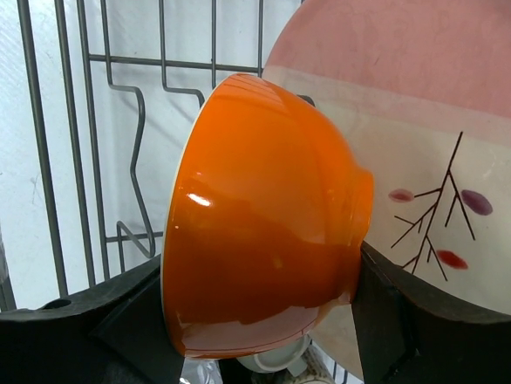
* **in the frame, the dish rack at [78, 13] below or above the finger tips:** above
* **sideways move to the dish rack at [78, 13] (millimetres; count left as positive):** 115
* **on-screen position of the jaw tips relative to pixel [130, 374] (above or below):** above
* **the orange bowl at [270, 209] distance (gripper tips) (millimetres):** 54
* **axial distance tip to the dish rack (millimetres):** 125
